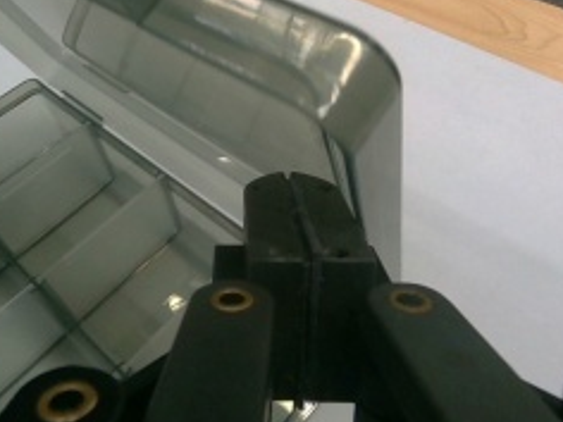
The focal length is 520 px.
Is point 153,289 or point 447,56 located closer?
point 153,289

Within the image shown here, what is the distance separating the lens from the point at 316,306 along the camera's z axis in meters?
0.08

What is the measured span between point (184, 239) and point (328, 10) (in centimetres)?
19.0

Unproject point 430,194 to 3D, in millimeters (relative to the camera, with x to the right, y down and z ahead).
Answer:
(70, -8, 252)

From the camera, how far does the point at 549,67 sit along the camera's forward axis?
33.1cm

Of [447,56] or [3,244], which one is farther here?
[447,56]

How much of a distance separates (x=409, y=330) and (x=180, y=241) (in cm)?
17.9

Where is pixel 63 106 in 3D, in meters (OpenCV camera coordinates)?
(-0.104, -0.050, 0.238)

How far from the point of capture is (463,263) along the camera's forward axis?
230 mm

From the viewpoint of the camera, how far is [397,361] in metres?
0.06

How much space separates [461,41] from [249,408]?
30.9cm

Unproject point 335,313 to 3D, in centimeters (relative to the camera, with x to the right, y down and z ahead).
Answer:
(0.8, 1.6, 8.1)

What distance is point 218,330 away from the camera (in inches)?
2.61

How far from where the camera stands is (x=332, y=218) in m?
0.09

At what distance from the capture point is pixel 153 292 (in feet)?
0.73

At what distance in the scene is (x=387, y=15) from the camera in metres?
0.33

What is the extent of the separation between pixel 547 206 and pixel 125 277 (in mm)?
193

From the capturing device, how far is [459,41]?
31.5 centimetres

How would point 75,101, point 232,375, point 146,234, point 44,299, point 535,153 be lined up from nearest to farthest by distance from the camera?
point 232,375 < point 44,299 < point 146,234 < point 75,101 < point 535,153

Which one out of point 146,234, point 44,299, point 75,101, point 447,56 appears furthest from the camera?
point 447,56

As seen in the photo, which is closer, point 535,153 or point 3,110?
point 3,110

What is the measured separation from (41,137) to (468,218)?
0.21 m

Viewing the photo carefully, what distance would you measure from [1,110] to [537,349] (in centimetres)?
25.4
